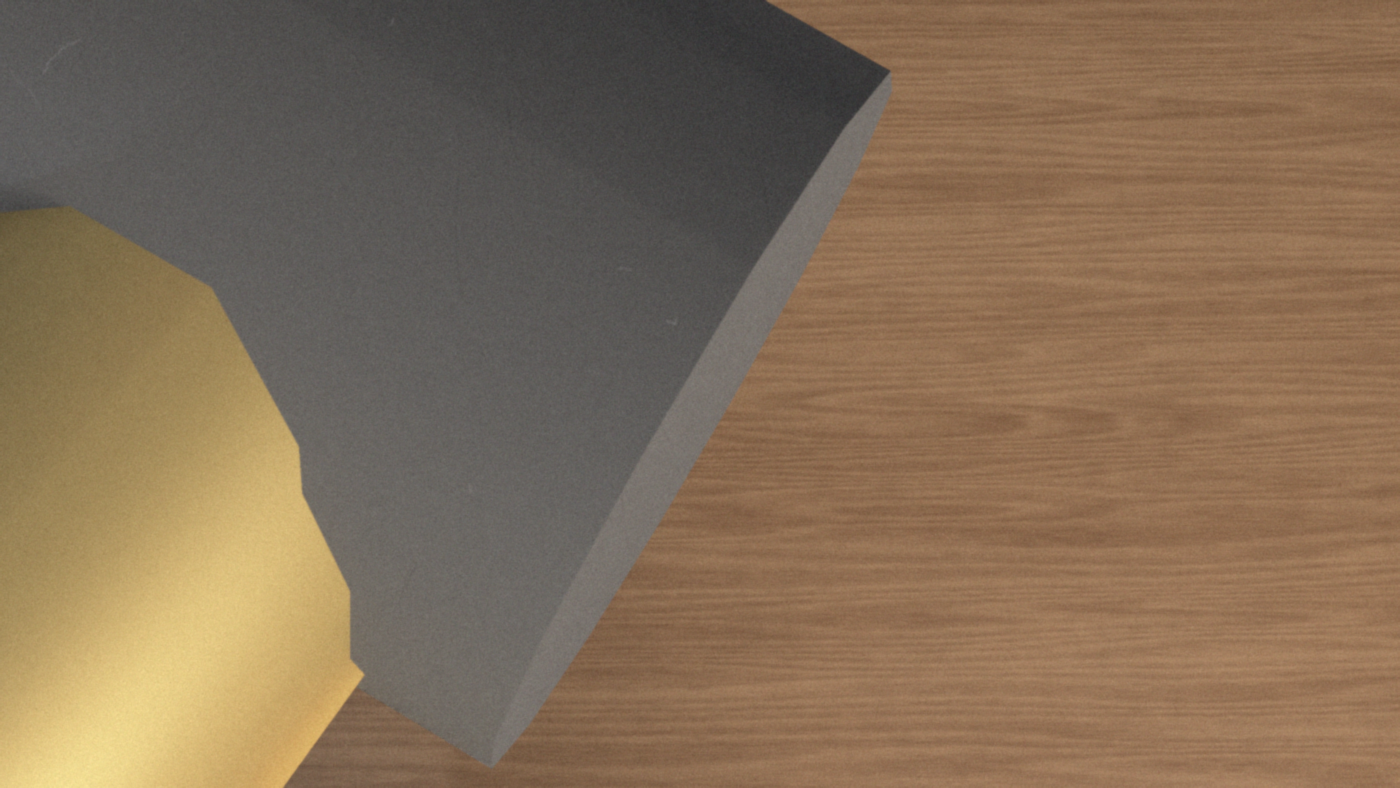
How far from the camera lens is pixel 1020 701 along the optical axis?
1.49 m

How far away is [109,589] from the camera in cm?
14.9

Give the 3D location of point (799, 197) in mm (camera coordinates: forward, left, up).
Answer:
(159, -9, 18)

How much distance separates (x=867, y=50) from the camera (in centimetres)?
156.7

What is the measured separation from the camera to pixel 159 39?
6.17 inches

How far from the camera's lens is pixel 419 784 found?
4.840 feet

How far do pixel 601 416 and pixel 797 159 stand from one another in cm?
3.0

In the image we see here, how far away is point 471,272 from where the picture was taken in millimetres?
154

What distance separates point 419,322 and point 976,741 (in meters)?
1.39

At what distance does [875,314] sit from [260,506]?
4.568 ft

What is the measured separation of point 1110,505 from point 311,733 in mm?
1395

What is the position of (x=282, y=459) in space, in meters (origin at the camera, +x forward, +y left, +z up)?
(0.158, 0.037, -0.006)

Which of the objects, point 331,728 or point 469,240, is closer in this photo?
point 469,240

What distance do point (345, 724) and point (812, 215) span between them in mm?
1362

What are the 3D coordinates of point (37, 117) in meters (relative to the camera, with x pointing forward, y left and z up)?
(0.156, 0.058, 0.024)

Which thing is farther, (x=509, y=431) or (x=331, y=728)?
(x=331, y=728)

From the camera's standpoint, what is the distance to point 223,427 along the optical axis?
155 mm

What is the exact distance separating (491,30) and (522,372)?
32mm

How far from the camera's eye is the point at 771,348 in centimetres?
152.9

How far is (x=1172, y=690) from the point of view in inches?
58.64

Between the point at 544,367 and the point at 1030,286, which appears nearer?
the point at 544,367
